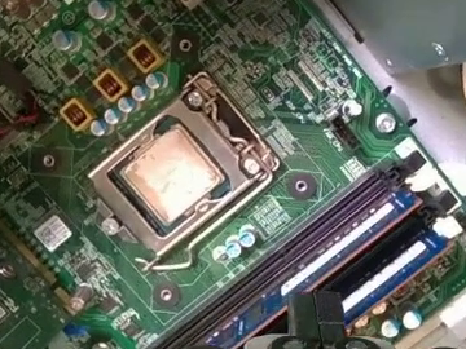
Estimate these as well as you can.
1. What depth would a depth sensor at the camera report for the processor socket located at x=198, y=162, in centimeters? Just the number.
20.7
2. need width of the processor socket located at x=198, y=162
(Unit: centimeters) Just the number.
6.7
3. Guess how far the motherboard located at x=152, y=150 is from the lens. (Unit: centimeters) Just the number.
20.7
4. What is the true 3D distance from the processor socket located at x=198, y=162 to the motherboard located at x=152, y=150, in centimeters? Just the number.
1.9
